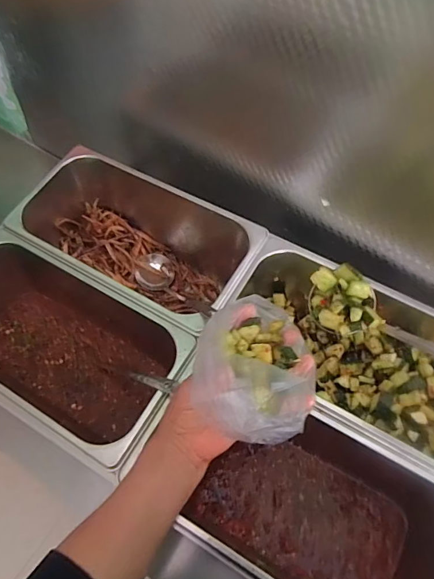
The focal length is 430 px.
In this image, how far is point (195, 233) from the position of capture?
0.70m

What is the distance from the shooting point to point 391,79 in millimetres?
629

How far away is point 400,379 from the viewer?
0.54m

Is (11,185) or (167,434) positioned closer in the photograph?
(167,434)

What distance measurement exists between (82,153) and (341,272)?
1.329 feet

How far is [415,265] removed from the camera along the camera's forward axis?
0.58 meters

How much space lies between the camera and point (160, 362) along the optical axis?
0.60m

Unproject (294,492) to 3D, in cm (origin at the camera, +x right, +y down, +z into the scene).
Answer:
(9.0, 24.0, 50.8)

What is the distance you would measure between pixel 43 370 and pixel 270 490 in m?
0.34

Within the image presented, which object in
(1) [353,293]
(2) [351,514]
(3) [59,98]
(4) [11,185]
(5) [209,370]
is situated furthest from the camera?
(4) [11,185]

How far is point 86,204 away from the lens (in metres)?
0.69

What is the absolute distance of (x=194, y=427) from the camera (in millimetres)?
405

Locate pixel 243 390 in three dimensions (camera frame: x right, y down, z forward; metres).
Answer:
(0.021, 0.085, 0.360)

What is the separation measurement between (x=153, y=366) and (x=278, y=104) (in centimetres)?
42.8

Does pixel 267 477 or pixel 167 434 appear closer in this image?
pixel 167 434

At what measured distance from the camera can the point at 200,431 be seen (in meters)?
0.41

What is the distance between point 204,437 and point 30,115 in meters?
0.68

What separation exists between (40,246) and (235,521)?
417 mm

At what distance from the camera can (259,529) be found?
1.589ft

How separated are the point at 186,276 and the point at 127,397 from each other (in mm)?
218

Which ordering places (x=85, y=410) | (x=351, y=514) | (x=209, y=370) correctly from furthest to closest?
(x=85, y=410), (x=351, y=514), (x=209, y=370)

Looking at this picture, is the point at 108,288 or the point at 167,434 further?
the point at 108,288

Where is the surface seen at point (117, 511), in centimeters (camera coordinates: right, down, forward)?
(-8.4, 19.0, 35.4)
